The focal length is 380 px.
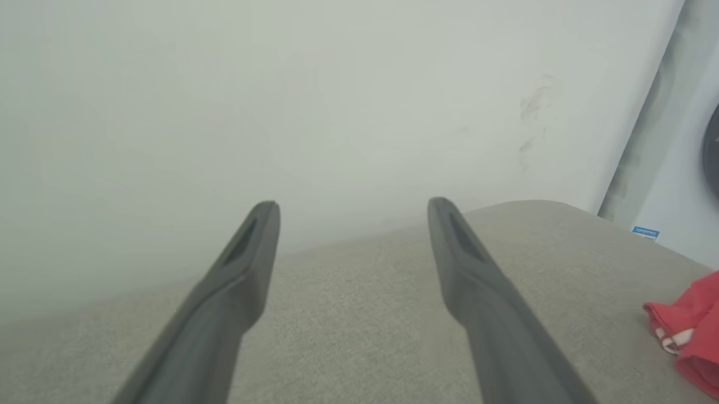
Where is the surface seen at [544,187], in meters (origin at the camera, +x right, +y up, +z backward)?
(0.430, 0.035, -0.863)

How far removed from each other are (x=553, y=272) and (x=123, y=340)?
383mm

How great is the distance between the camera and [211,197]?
1.526 feet

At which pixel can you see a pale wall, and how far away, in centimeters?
(188, 73), 39.5 centimeters

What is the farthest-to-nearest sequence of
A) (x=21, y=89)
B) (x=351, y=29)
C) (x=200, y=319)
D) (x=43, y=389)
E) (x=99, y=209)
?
(x=351, y=29)
(x=99, y=209)
(x=21, y=89)
(x=43, y=389)
(x=200, y=319)

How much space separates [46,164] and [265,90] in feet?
0.754

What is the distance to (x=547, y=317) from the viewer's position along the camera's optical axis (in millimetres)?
316

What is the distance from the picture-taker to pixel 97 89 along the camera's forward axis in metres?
0.360

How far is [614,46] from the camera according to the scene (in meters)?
0.772

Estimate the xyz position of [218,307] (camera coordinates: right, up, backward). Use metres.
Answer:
(-0.026, -0.020, -0.072)

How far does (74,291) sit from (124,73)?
0.830 feet

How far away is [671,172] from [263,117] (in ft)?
3.325

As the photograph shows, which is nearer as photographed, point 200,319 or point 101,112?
point 200,319

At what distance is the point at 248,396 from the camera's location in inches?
9.05

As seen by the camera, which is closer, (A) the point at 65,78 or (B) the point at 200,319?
(B) the point at 200,319

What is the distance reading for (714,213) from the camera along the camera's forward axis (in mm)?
959

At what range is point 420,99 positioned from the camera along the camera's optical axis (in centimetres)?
57.2

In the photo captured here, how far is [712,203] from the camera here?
94.7 cm
